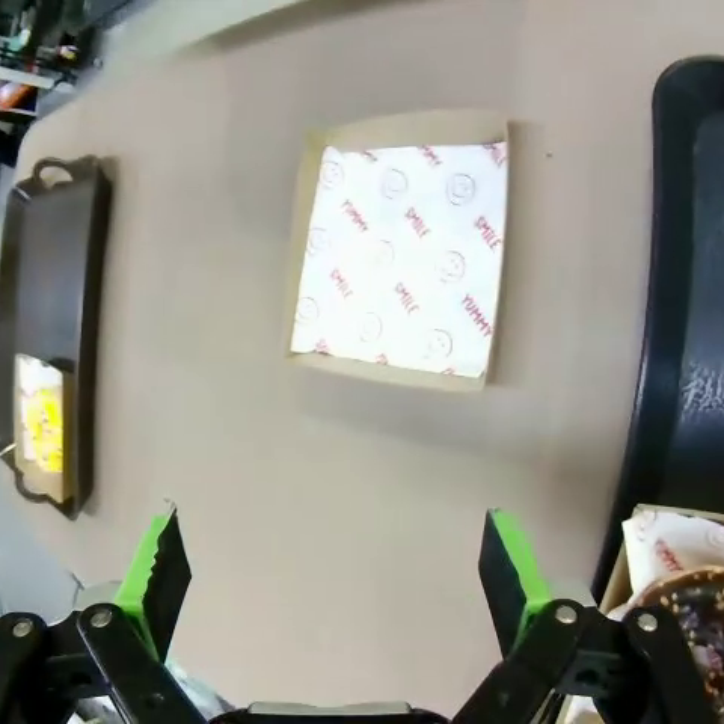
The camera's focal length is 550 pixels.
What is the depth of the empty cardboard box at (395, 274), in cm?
32.4
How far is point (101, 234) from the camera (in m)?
0.513
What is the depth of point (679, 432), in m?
0.216
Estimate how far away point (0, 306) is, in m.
0.671
